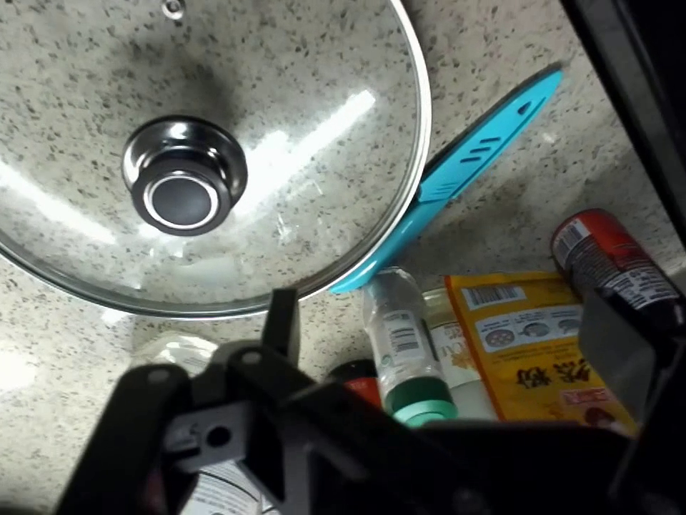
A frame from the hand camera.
camera-to-turquoise knife distance:
31.8cm
the surface at (358, 113) to the surface at (476, 282) straight line:
16.6cm
the surface at (227, 192) distance from the yellow packet near (521, 336):
21.7cm
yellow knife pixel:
No yellow knife visible
the surface at (199, 38) observed depth:
25.6cm
